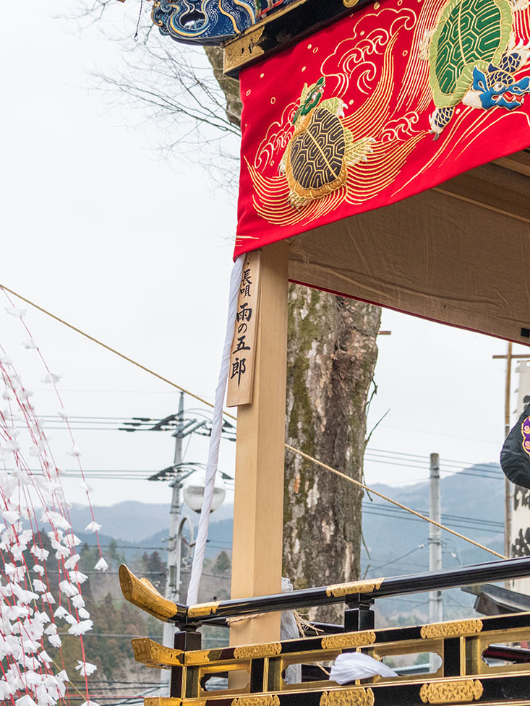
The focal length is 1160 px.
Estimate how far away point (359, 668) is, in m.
3.400
